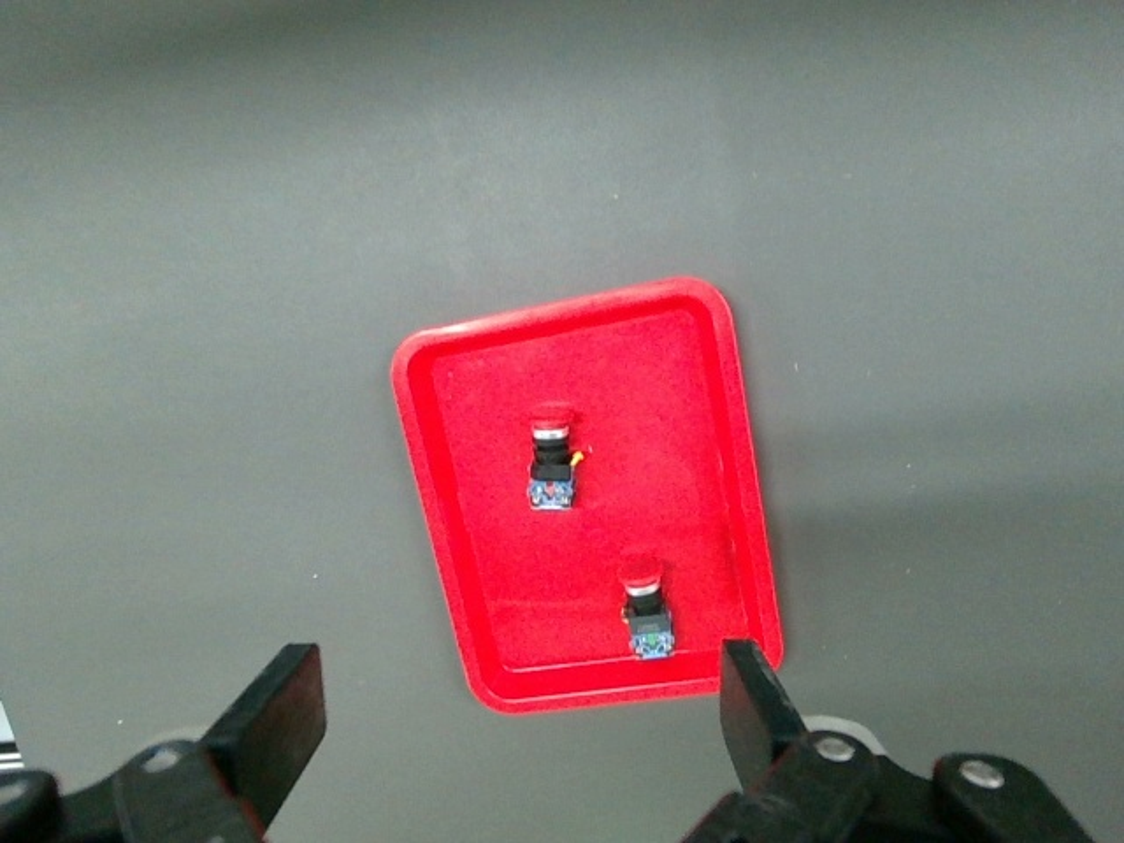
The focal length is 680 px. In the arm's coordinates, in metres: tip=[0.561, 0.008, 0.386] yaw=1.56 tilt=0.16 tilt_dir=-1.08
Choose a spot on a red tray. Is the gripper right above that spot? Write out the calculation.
Red tray: pixel (638, 359)
Spot straight below the gripper: (624, 425)
Offset right in the image ~ 0.012 m
Offset up in the image ~ 0.053 m
Image right, in the arm's axes = (cos(yaw), sin(yaw)) = (cos(1.56), sin(1.56)) = (0.011, 1.000)
Image up, in the arm's axes = (-sin(yaw), cos(yaw)) = (-1.000, 0.011)
Move = offset right * image right + offset up * image up = 0.012 * (0.011, 1.000) + 0.053 * (-1.000, 0.011) = (-0.053, 0.013) m
Goal = tip + move = (0.561, 0.008) + (-0.053, 0.013) = (0.508, 0.021) m
Length of the move = sqrt((-0.053)**2 + 0.013**2) = 0.055 m
Lined up (within 0.02 m)? 0.055 >= 0.02, so no
